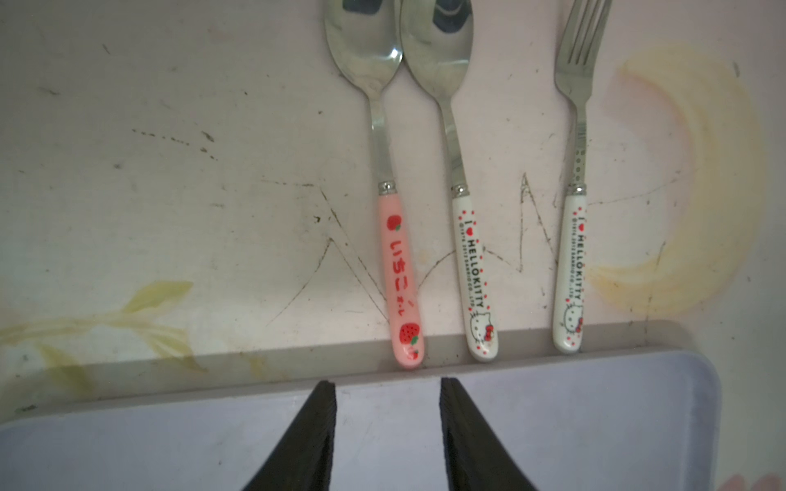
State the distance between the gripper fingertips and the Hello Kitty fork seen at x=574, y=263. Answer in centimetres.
11.8
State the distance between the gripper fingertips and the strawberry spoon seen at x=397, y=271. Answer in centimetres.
5.1
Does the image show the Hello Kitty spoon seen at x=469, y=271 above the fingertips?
yes
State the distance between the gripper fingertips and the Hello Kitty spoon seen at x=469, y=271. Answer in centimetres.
6.9
